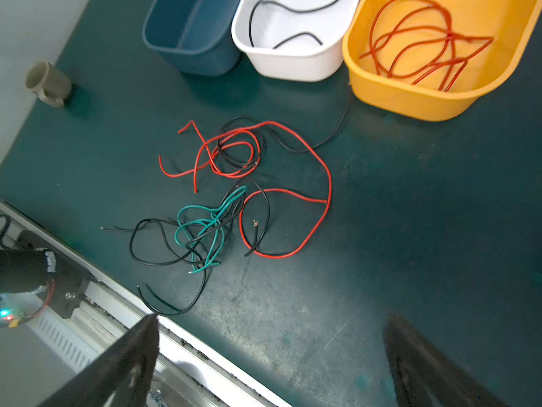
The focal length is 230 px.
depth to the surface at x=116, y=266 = 14.4 in
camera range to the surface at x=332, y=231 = 11.1 in
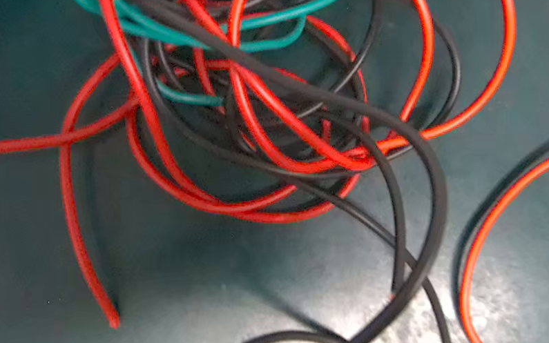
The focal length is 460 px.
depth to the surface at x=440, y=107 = 6.8 in
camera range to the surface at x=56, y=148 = 6.4 in
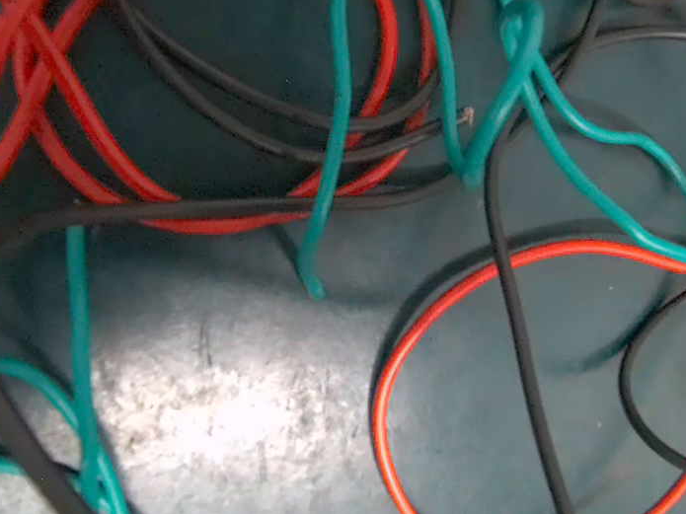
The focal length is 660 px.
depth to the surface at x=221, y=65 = 5.1 in
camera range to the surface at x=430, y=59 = 5.6 in
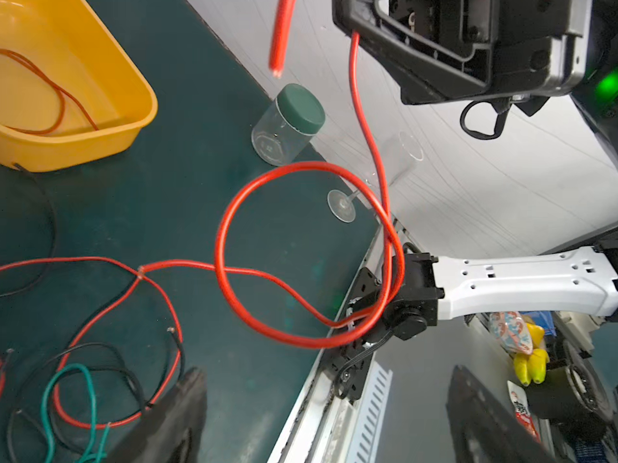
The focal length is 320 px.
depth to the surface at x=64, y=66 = 15.6 in
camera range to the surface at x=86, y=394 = 11.2 in
